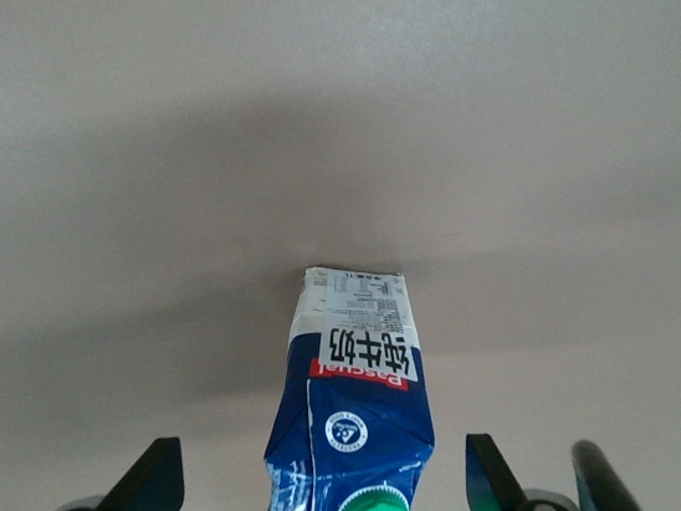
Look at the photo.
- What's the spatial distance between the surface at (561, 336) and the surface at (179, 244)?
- Straight-line distance, the surface at (561, 336) to the surface at (179, 244): 0.310 m.
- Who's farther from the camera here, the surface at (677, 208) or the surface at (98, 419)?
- Of the two, the surface at (677, 208) and the surface at (98, 419), the farther is the surface at (98, 419).
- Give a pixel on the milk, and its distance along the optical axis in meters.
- (353, 392), 0.212 m
